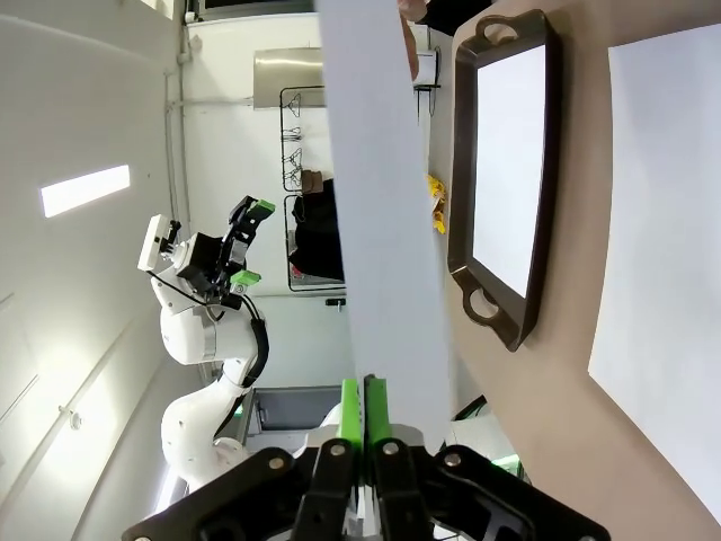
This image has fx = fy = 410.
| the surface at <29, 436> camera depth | 1.5 metres. |
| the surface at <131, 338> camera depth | 2.9 metres. |
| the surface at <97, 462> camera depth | 2.1 metres. |
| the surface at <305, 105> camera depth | 3.9 metres. |
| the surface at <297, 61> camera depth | 3.7 metres. |
